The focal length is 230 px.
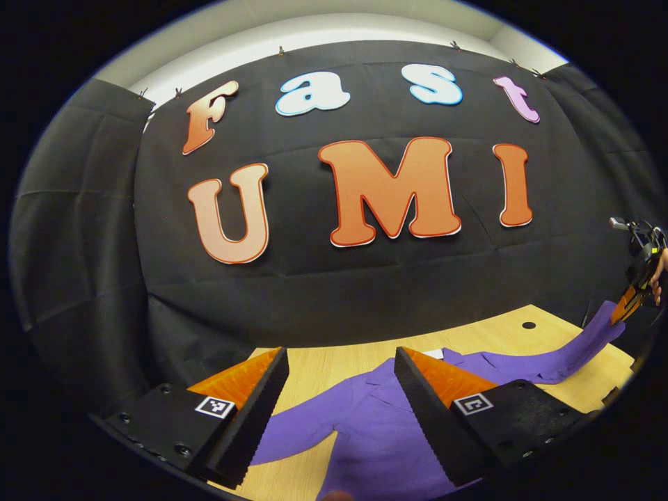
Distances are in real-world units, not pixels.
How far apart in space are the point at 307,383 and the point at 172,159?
107.5 cm

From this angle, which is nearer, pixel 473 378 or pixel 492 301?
pixel 473 378

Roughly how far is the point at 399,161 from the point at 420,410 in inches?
25.48

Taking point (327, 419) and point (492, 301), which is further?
point (492, 301)

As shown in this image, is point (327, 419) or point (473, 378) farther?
point (327, 419)

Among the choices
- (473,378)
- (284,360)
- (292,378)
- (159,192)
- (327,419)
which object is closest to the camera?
(473,378)

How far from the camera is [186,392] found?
0.213 feet

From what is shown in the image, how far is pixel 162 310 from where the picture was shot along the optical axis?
0.778 meters

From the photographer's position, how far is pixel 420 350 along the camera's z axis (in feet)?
2.093

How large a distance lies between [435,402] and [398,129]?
0.709 meters

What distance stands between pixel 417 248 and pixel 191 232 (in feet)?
2.637

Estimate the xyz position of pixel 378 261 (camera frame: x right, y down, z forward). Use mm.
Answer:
(134, 39, 665)

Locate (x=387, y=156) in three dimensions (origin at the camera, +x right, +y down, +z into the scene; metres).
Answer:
(0.154, -0.308, 0.579)

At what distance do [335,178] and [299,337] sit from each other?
655 millimetres

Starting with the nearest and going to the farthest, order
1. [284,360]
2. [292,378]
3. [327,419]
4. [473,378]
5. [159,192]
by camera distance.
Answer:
[473,378]
[284,360]
[327,419]
[292,378]
[159,192]

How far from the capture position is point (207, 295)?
0.774m

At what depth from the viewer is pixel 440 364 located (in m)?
0.110

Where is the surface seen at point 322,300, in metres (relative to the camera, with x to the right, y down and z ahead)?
(-0.039, 0.193, 0.731)

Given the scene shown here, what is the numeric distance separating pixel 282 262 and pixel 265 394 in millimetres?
625

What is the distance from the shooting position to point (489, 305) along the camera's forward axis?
2.204 feet

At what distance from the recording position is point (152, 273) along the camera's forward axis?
77.1 cm

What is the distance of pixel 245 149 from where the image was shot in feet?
2.094

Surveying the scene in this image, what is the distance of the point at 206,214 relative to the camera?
2.298ft
